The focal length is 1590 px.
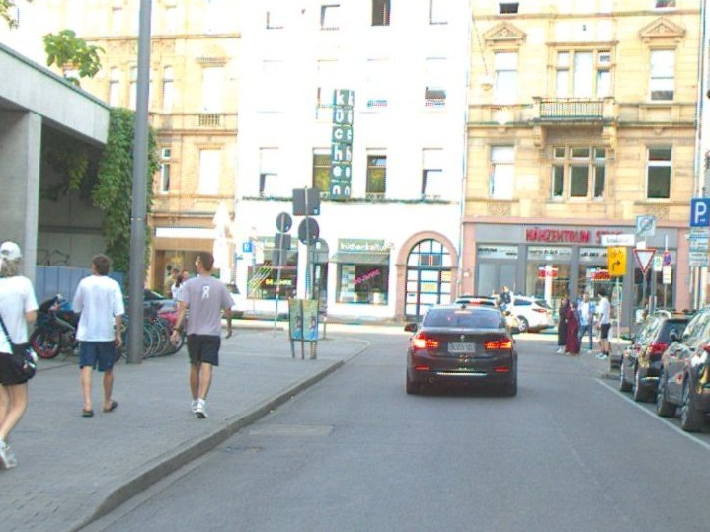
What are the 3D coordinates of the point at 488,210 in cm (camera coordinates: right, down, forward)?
(594, -237, 7076)

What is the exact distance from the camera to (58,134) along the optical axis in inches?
1299

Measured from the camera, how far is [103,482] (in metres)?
12.9

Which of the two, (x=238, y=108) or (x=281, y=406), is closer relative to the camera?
(x=281, y=406)

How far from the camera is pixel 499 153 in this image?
232 feet

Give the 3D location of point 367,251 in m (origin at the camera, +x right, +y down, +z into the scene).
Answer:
(0.61, -0.66, 73.40)

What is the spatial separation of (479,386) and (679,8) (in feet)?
147

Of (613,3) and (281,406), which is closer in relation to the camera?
(281,406)

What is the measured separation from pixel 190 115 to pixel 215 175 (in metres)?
3.08

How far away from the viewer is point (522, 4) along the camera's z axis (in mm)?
70282

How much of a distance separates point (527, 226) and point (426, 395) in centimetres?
4560

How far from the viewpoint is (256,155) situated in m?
76.3

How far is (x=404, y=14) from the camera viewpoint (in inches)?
2872

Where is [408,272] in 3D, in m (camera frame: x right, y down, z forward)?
(2.43, 0.28, 72.61)

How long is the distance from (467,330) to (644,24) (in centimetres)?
4541

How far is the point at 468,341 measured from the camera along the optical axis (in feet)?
81.1

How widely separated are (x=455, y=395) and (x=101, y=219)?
14.6 metres

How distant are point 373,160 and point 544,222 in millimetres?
9252

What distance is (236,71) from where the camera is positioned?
76946 mm

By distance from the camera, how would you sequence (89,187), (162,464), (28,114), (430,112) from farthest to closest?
(430,112), (89,187), (28,114), (162,464)

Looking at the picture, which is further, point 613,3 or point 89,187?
point 613,3

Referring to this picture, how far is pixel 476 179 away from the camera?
71051 millimetres

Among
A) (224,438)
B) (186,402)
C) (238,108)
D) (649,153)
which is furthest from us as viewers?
(238,108)
